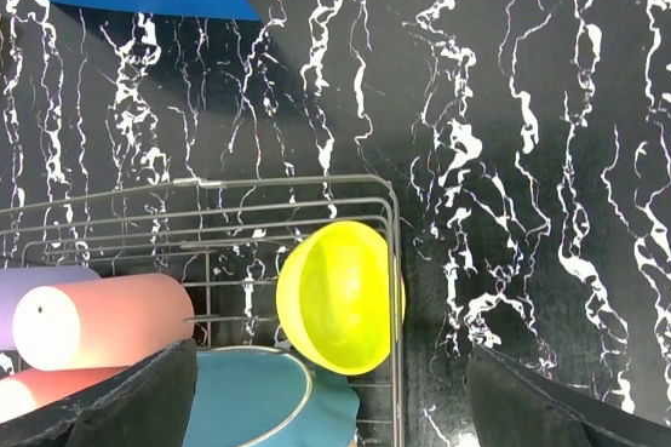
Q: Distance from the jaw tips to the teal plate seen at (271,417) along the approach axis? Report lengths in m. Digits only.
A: 0.056
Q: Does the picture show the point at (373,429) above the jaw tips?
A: no
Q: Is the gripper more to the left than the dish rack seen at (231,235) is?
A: no
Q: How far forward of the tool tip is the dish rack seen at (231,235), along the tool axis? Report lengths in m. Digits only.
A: 0.262
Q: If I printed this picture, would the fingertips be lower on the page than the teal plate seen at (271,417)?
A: no
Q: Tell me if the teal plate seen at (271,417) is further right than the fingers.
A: no
